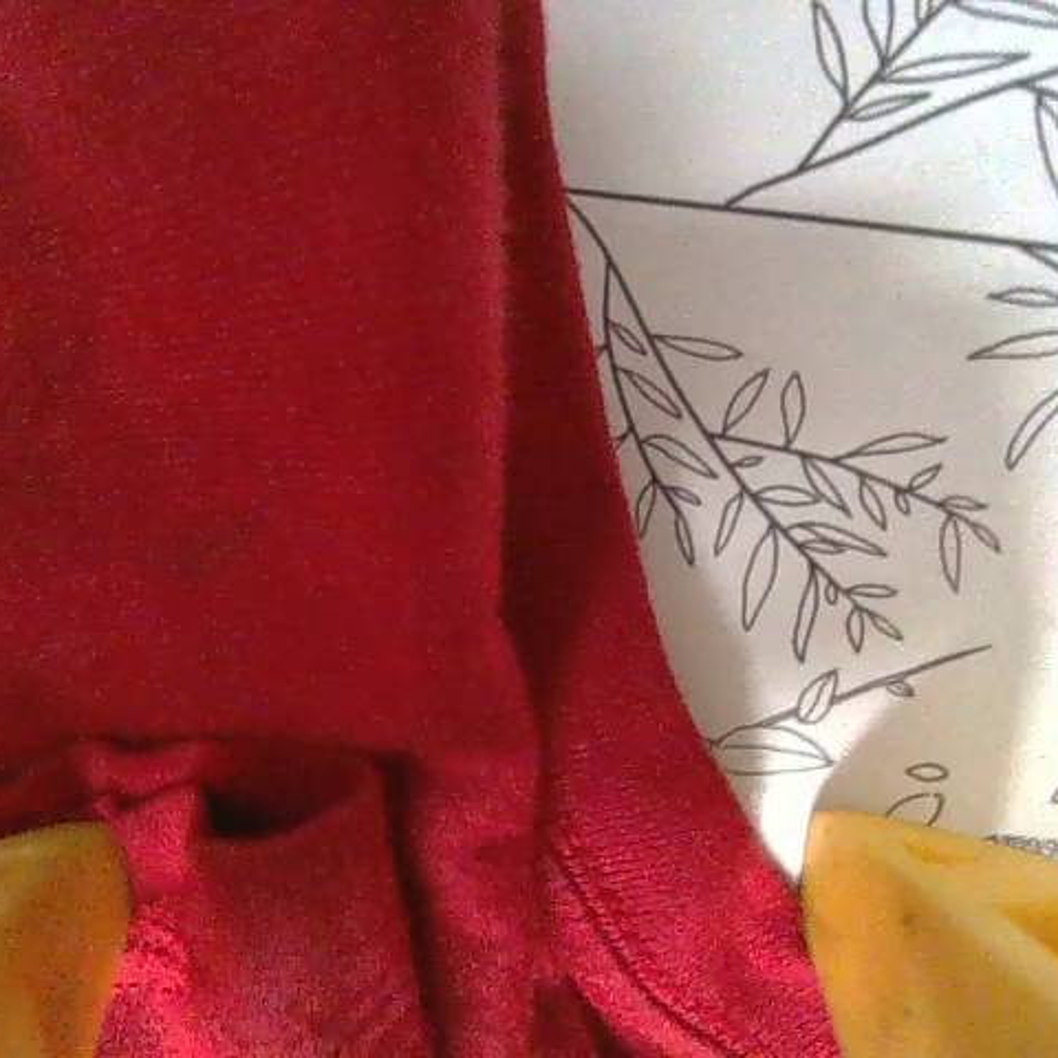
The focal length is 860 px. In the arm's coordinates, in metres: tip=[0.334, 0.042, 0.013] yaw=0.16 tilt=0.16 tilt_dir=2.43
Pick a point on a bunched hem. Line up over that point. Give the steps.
Bunched hem: at (624, 882)
Where the gripper would land: (462, 856)
Offset right in the image: about 0.017 m
Offset up in the image: about 0.001 m
Image right, in the arm's axes = (cos(yaw), sin(yaw)) = (cos(0.16), sin(0.16)) = (0.987, 0.159)
Image up, in the arm's axes = (-sin(yaw), cos(yaw)) = (-0.159, 0.987)
Move = offset right * image right + offset up * image up = 0.017 * (0.987, 0.159) + 0.001 * (-0.159, 0.987) = (0.017, 0.004) m
Target = tip + move = (0.334, 0.042) + (0.017, 0.004) = (0.351, 0.046) m
Length of the move = sqrt(0.017^2 + 0.004^2) = 0.017 m
Lined up before moving (within 0.02 m)? 0.017 < 0.02, so yes
